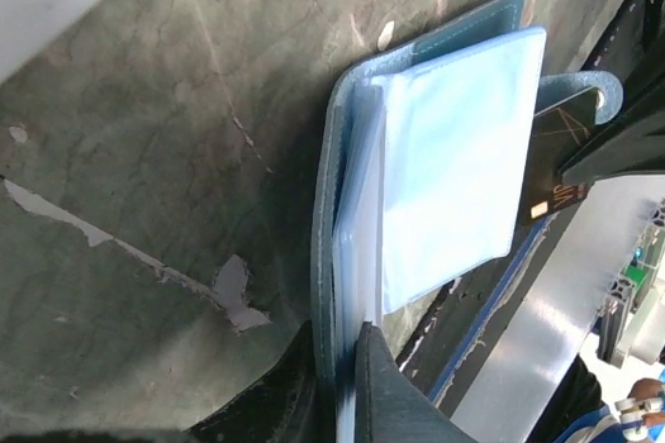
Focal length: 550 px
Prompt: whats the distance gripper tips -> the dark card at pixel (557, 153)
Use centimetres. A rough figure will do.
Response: About 15 cm.

